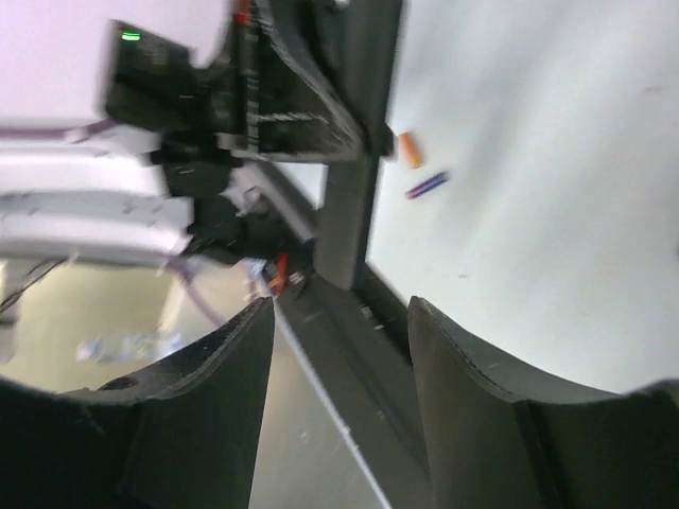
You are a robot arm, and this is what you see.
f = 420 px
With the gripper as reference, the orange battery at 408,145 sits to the right.
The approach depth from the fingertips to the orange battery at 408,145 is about 28.0cm.
